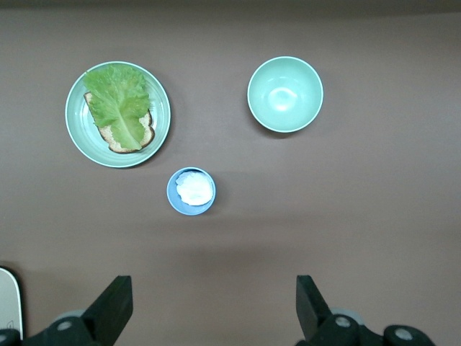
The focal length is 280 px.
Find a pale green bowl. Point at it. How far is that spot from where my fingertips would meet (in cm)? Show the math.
Where the fingertips would meet: at (215, 281), depth ≈ 16.4 cm
Pale green bowl: at (285, 88), depth ≈ 53.3 cm
Ahead = object depth - fingertip depth = 53.3 - 16.4 = 36.9 cm
Right of the fingertips ≈ 11.1 cm
Down from the fingertips ≈ -23.0 cm
Straight-line distance = sqrt(ahead^2 + right^2 + down^2) = sqrt(36.9^2 + 11.1^2 + (-23.0)^2) = 44.9 cm
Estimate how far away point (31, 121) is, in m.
0.550
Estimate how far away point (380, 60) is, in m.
0.543
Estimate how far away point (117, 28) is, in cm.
54.2
